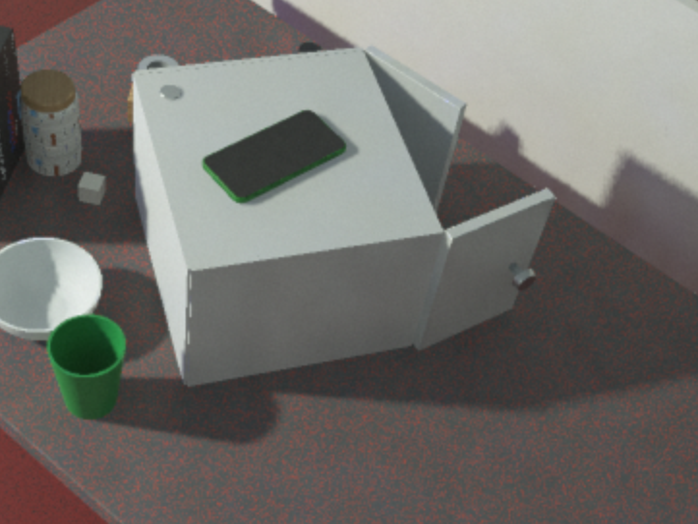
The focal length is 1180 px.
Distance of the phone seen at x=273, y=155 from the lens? approx. 4.0 feet
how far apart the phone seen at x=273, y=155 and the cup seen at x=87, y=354 approx. 0.9 feet
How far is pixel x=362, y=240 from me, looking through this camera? approx. 3.9 feet
